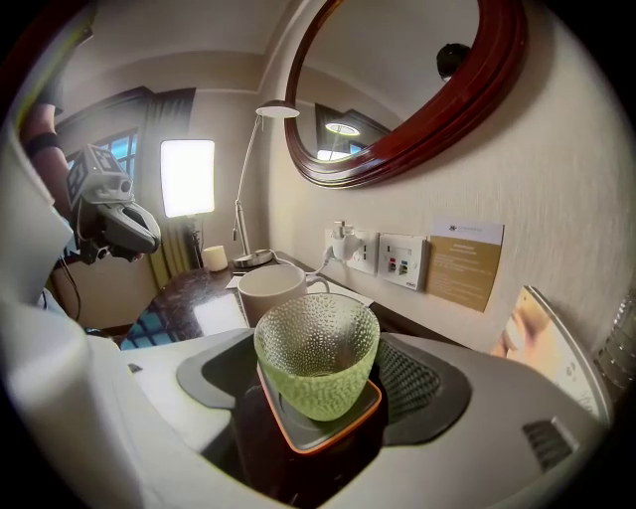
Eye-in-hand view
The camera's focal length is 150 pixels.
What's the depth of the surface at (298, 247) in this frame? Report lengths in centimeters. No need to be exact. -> 62 centimeters.
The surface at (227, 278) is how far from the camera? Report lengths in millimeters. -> 461 millimeters.
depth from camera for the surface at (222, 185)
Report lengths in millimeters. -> 910 millimeters.
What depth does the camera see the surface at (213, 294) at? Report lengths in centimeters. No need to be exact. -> 36 centimeters.
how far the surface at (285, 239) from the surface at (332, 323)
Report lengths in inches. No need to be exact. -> 27 inches.
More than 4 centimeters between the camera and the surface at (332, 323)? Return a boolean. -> True
